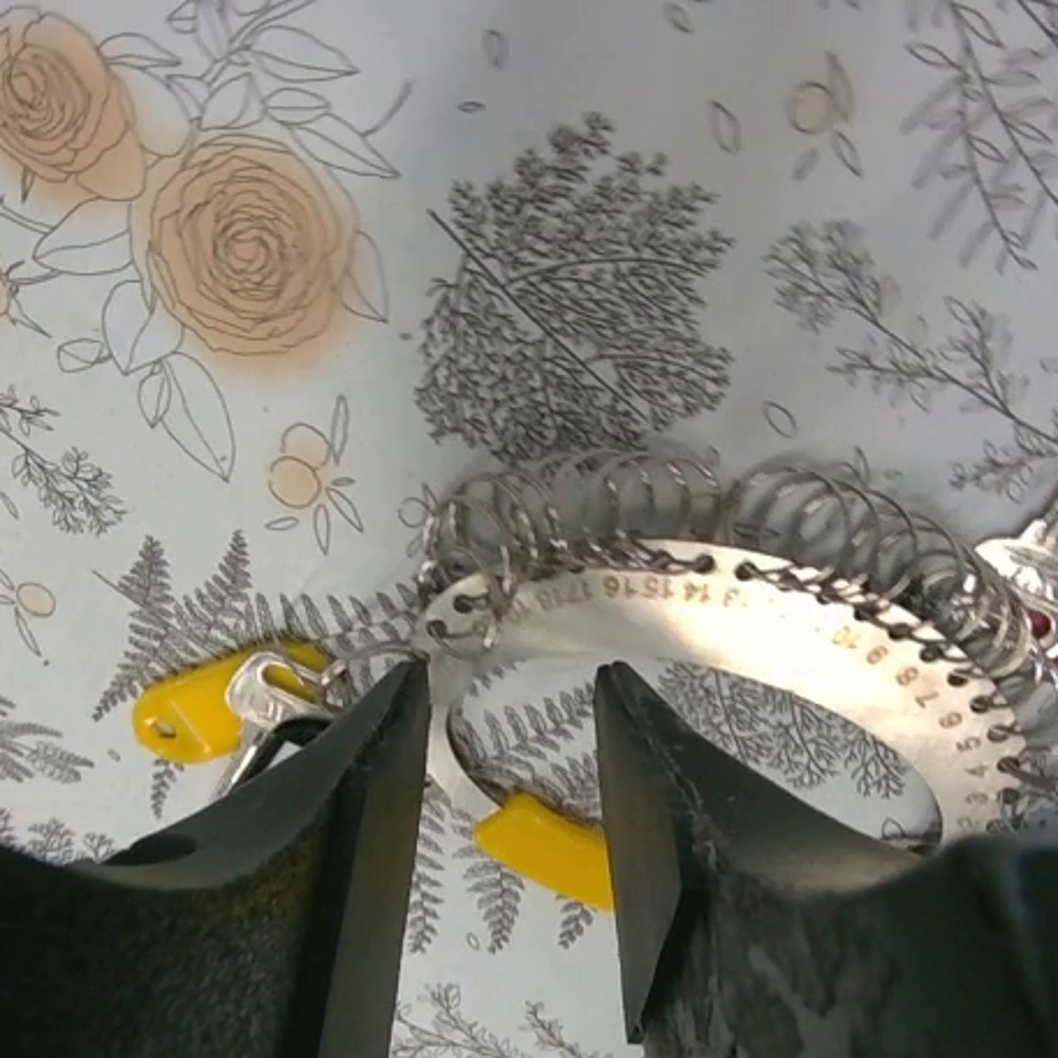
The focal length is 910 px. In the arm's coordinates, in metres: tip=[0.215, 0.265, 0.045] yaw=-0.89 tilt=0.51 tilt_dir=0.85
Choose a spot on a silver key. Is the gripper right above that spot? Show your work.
Silver key: pixel (1042, 561)
Going straight down, the gripper lands at: (531, 596)
Error right in the image: about 0.099 m
Error up in the image: about 0.009 m
Image right, in the arm's axes = (cos(yaw), sin(yaw)) = (cos(-0.89), sin(-0.89)) = (0.629, -0.777)
Image up, in the arm's axes = (-sin(yaw), cos(yaw)) = (0.777, 0.629)
Move = error right * image right + error up * image up = 0.099 * (0.629, -0.777) + 0.009 * (0.777, 0.629) = (0.069, -0.071) m
Target = tip + move = (0.215, 0.265) + (0.069, -0.071) = (0.284, 0.194) m
Length of the move = sqrt(0.069^2 + (-0.071)^2) = 0.099 m
Lined up (within 0.02 m)? 0.099 >= 0.02, so no
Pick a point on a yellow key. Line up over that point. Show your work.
Yellow key: pixel (188, 723)
Going straight down, the gripper lands at: (531, 596)
Error right in the image: about -0.077 m
Error up in the image: about -0.033 m
Image right, in the arm's axes = (cos(yaw), sin(yaw)) = (cos(-0.89), sin(-0.89)) = (0.629, -0.777)
Image up, in the arm's axes = (-sin(yaw), cos(yaw)) = (0.777, 0.629)
Move = error right * image right + error up * image up = -0.077 * (0.629, -0.777) + (-0.033) * (0.777, 0.629) = (-0.074, 0.039) m
Target = tip + move = (0.215, 0.265) + (-0.074, 0.039) = (0.141, 0.304) m
Length of the move = sqrt((-0.074)^2 + 0.039^2) = 0.084 m
Lined up before the move (within 0.02 m)? 0.084 >= 0.02, so no
